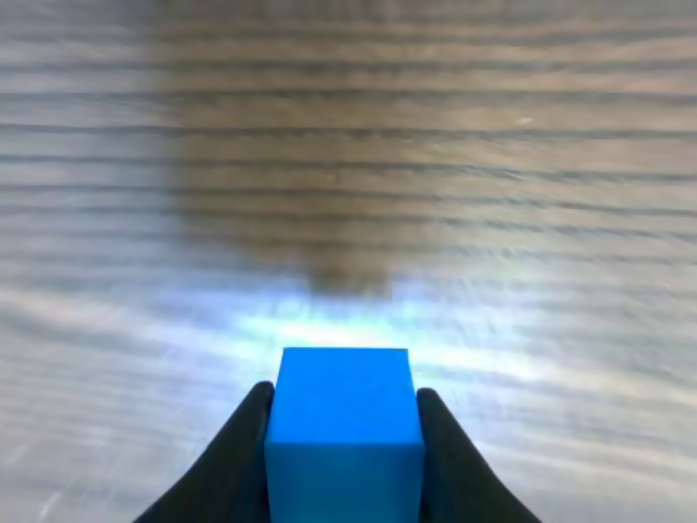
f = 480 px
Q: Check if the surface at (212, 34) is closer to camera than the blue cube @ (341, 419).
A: No
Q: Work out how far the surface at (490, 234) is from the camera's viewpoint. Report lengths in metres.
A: It's 0.133 metres away.
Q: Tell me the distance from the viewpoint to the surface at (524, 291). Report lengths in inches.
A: About 5.5 inches from the camera.
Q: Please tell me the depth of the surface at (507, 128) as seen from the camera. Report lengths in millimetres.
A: Approximately 127 millimetres.
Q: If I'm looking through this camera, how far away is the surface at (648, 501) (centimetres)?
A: It's about 16.8 centimetres away.
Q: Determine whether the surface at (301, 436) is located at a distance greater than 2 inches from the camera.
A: Yes
